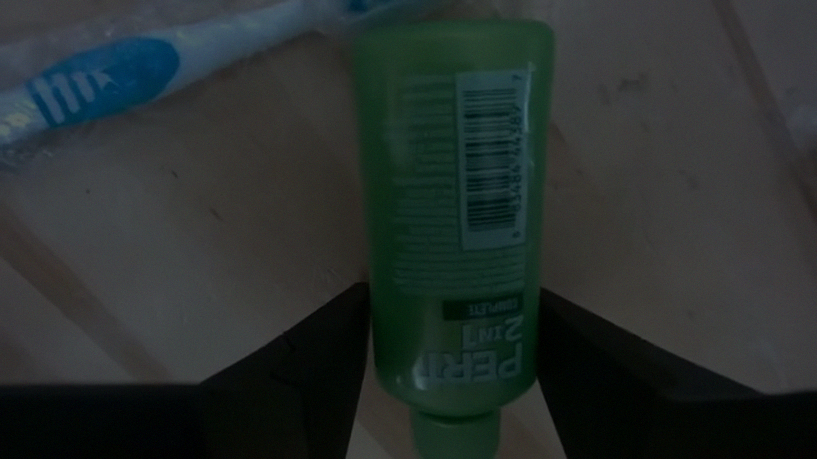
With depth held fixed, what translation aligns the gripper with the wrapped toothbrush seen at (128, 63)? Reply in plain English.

The end effector points straight at the wrapped toothbrush seen at (128, 63) after shifting 7 centimetres to the left and 6 centimetres up.

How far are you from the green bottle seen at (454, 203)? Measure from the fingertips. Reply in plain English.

The green bottle seen at (454, 203) lies roughly 4 centimetres from the fingertips.

